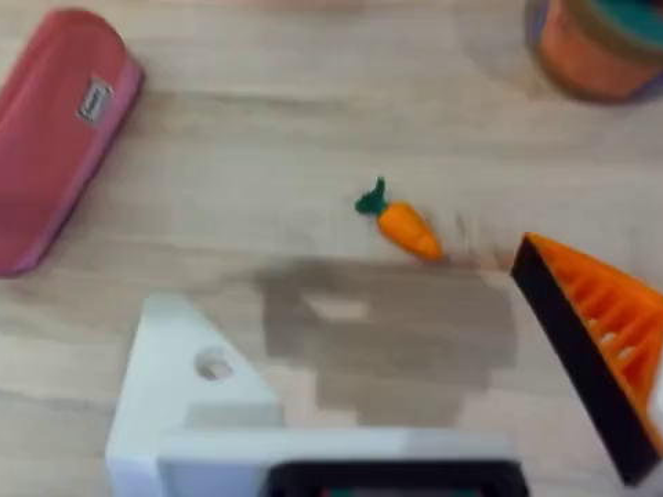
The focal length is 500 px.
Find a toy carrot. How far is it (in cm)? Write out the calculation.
Position in the image: (406, 229)
Edges: (367, 192), (436, 260)
Size in pixels = √((436 − 367)² + (260 − 192)²) = 97 px
True size ≈ 8.0 cm
Distance = focal length × true size / size in pixels = 500 × 8.0 / 97 = 41.2 cm
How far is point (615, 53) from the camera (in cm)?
35.6
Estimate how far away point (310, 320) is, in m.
0.411
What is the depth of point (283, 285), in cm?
42.0
